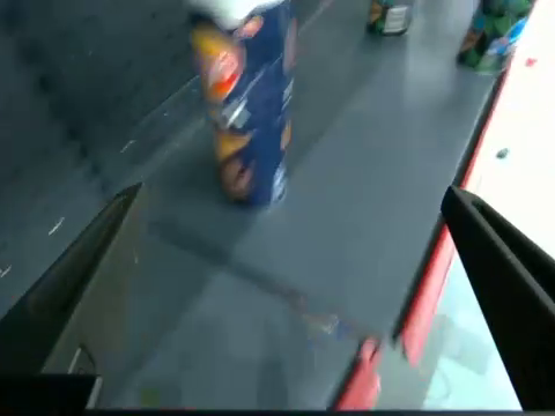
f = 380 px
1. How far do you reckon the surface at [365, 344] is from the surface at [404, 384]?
4.3 centimeters
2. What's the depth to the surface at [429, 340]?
32.5 centimeters
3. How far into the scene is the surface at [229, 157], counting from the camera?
32.9 centimeters
